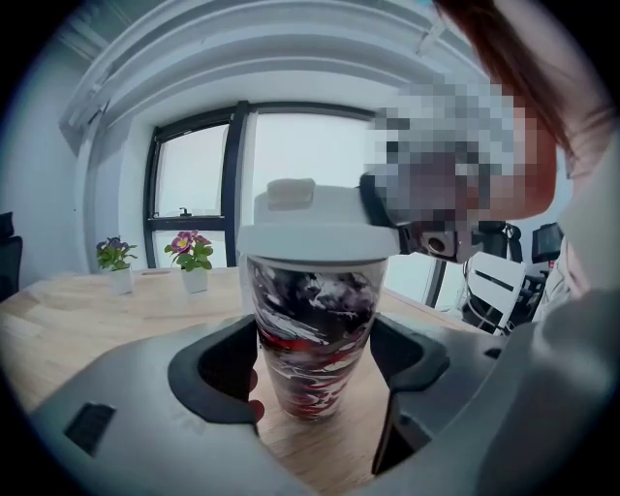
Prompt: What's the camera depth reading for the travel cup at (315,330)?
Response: roughly 70 millimetres

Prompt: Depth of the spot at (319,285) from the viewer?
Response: roughly 65 millimetres

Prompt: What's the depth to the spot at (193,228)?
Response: roughly 934 millimetres

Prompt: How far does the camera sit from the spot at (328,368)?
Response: roughly 81 millimetres

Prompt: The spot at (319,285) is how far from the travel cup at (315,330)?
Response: roughly 27 millimetres

